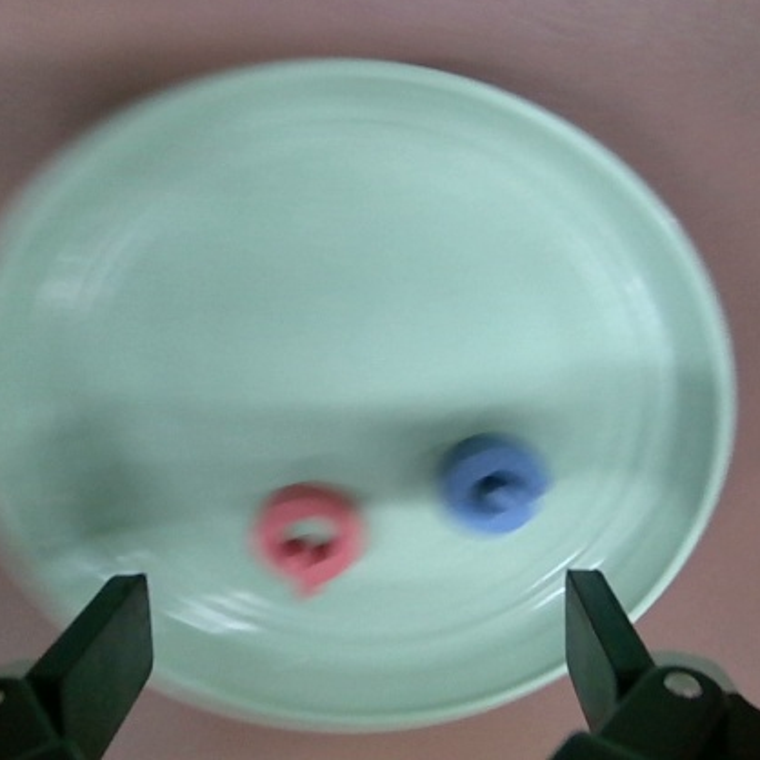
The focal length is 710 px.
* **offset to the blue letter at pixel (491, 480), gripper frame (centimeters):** right 3.7, up 0.9 and forward 4.6
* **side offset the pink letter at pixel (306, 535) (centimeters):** left 1.9
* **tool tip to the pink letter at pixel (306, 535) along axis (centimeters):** 5.1
